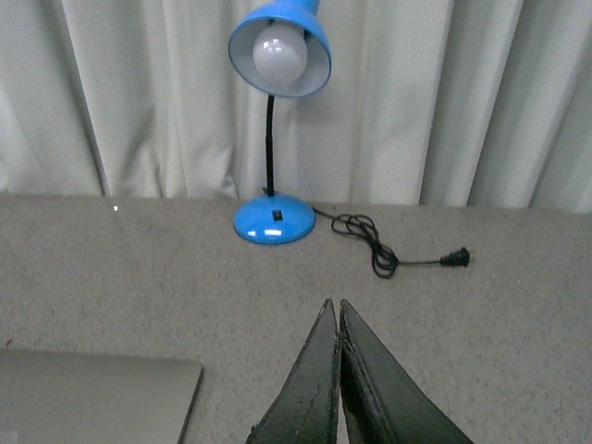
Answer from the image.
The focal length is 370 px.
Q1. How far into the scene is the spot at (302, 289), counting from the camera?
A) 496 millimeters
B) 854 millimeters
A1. A

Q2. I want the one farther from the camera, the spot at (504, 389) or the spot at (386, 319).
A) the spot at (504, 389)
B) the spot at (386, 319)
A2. B

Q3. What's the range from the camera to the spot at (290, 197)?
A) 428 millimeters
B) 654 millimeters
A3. B

